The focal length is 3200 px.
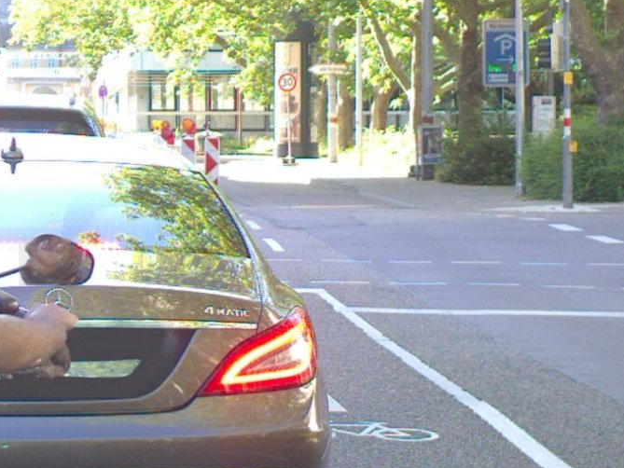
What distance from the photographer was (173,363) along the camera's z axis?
9.11 m

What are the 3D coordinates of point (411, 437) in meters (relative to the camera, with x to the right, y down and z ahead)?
(0.47, 0.95, 15.07)

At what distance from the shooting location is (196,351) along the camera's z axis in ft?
30.4

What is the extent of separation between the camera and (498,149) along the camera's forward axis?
72.0m

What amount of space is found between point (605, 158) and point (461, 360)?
36262mm

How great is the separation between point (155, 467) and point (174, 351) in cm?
35

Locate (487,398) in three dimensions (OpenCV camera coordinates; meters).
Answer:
(0.94, 0.87, 17.22)

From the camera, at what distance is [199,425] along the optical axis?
9.04 metres

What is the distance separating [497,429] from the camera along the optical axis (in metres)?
15.6

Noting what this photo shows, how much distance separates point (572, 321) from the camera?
24.1m

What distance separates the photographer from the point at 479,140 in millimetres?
72110

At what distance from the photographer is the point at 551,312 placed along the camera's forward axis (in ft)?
82.2

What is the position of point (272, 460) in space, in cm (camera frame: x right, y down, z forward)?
(-11, 65, 924)

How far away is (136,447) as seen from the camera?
9.10m

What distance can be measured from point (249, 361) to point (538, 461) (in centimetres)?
516

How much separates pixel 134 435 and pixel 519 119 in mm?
62649

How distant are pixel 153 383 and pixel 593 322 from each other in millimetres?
15191
